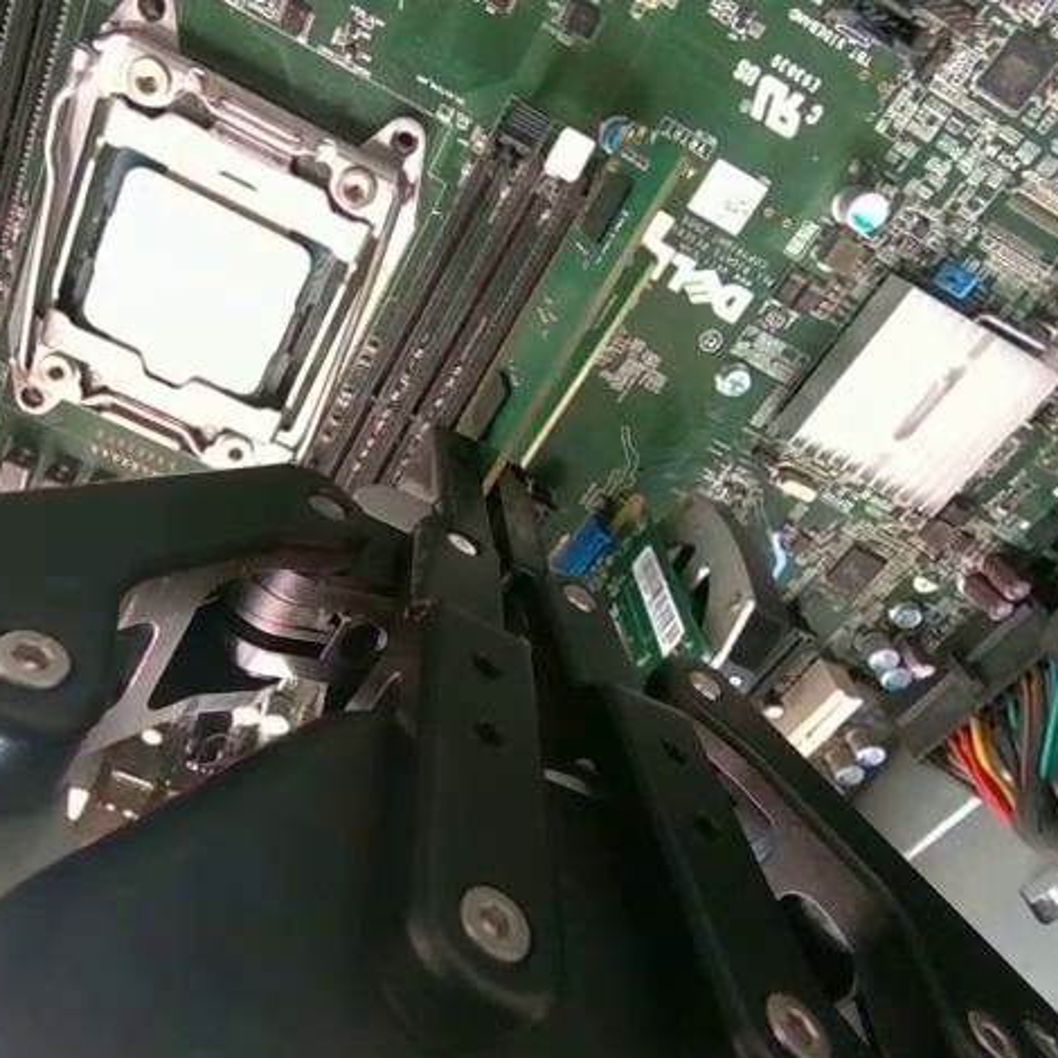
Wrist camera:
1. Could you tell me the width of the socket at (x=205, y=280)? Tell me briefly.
A grasp on the socket at (x=205, y=280) requires a jaw opening of about 0.077 m.
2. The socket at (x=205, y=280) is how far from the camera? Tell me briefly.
The camera sees the socket at (x=205, y=280) at a depth of 0.197 m.
